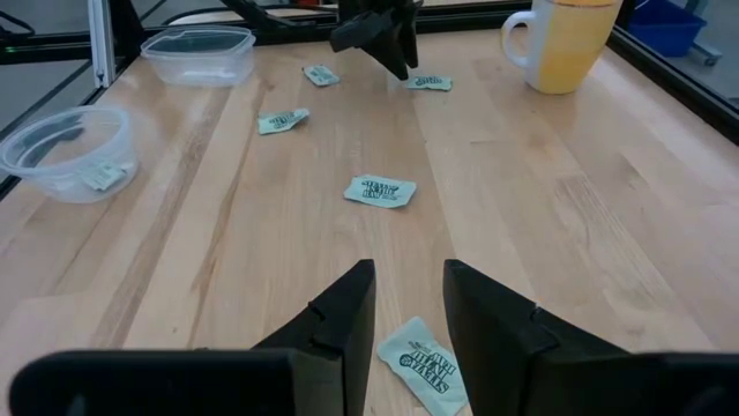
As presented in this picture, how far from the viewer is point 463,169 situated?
1.172 feet

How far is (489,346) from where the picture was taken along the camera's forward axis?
75 millimetres

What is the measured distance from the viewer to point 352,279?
0.092m

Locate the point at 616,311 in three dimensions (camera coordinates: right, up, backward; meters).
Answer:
(0.160, -0.063, -0.245)

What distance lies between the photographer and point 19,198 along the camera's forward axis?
0.357 meters

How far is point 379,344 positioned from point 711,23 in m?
4.018

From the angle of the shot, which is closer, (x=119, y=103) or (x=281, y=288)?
(x=281, y=288)

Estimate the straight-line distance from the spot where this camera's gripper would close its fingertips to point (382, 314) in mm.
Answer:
149

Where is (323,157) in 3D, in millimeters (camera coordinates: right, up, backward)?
(-48, 57, -381)

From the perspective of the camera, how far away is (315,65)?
54.5 centimetres

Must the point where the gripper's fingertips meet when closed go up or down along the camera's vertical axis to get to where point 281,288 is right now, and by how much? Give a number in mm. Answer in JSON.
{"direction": "down", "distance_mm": 34}

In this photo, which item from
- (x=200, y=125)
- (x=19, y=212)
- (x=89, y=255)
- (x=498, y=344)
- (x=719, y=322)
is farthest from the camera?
(x=200, y=125)

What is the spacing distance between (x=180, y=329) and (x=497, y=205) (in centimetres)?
25.8

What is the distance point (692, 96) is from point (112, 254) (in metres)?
0.596

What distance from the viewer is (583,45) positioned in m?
0.400

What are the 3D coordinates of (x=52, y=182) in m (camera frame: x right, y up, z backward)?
(-0.269, 0.028, -0.315)

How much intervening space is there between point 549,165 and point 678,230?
0.369 feet

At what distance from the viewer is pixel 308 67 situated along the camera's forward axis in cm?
53.1

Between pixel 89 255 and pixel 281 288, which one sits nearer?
pixel 281 288

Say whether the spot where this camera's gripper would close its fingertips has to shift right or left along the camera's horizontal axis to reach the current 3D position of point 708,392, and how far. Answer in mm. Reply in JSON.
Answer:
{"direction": "right", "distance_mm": 23}

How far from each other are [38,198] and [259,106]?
0.783ft

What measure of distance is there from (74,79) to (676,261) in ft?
2.396

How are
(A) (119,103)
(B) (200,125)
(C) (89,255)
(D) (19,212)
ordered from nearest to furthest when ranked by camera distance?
(C) (89,255) < (D) (19,212) < (B) (200,125) < (A) (119,103)

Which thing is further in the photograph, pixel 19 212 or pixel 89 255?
pixel 19 212

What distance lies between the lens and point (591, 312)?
245 mm

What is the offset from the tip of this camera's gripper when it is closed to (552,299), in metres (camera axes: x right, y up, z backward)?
(0.111, -0.039, -0.144)

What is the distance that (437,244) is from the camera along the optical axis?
0.961 feet
